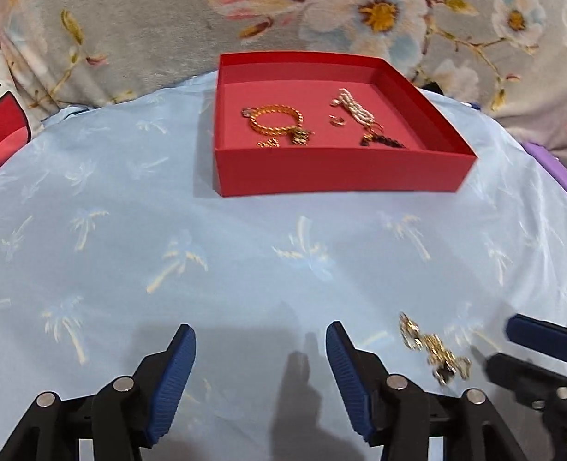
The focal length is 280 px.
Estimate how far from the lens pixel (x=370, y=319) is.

6.1 in

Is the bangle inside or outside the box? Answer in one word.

Inside

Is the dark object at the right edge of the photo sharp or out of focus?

Out of focus

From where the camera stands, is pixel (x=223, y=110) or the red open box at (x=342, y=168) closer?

the red open box at (x=342, y=168)

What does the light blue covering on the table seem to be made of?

Patterned fabric or cloth

